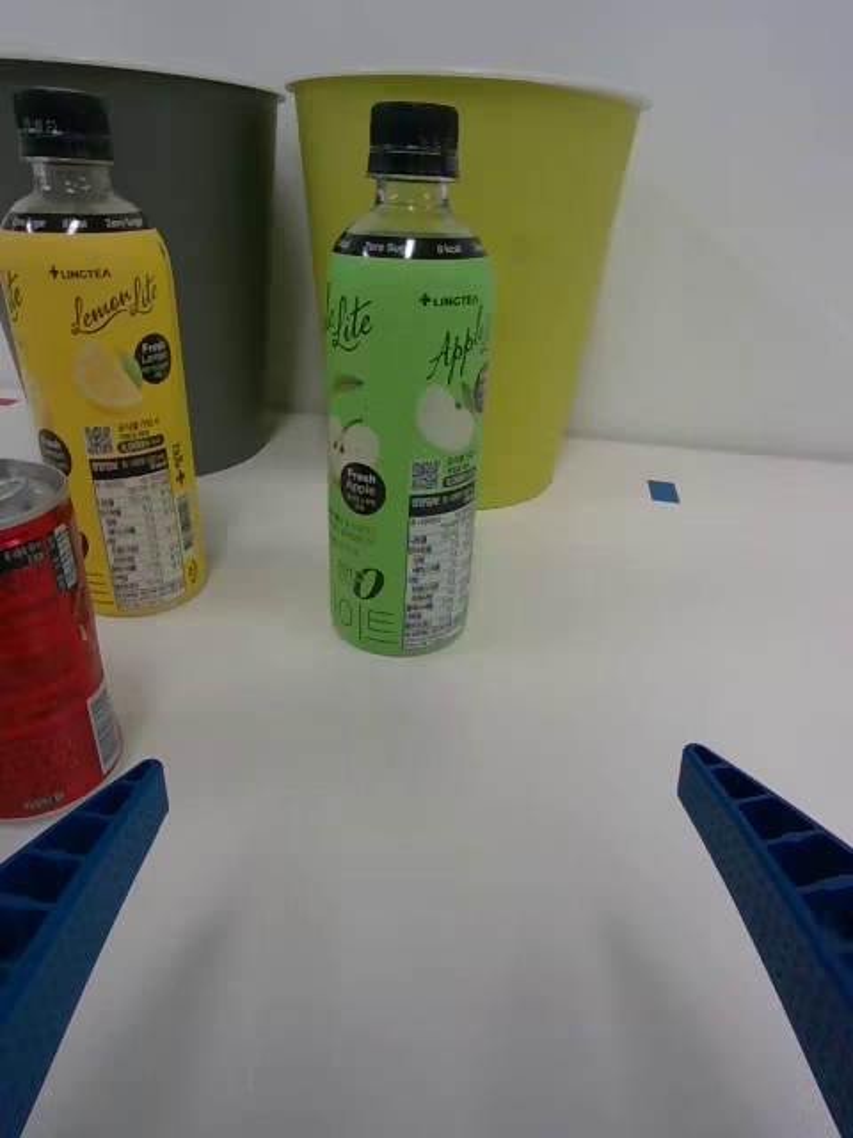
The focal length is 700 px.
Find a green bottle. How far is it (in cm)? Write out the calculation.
Location: (406, 395)
Endpoints: (409, 102), (409, 655)
Size in pixels = 655 - 102 = 553 px
True size ≈ 20.5 cm
Distance from the camera = focal length * true size / size in pixels = 700 * 20.5 / 553 = 25.9 cm
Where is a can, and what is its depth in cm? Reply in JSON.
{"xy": [50, 641], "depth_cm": 20.0}
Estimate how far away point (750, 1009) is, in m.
0.183
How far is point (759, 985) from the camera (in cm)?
18.9
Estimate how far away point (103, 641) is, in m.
0.309
